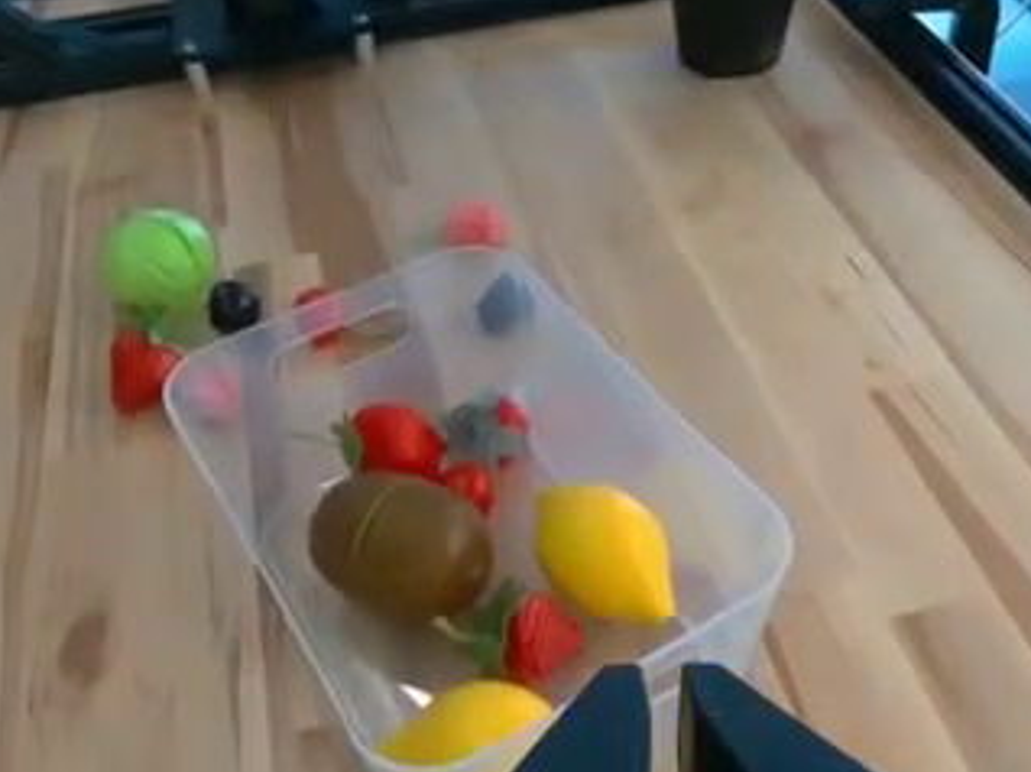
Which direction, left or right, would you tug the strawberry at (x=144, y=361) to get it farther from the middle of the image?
Left
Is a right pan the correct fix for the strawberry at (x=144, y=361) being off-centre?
No
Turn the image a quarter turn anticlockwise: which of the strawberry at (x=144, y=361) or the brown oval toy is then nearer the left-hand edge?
The strawberry
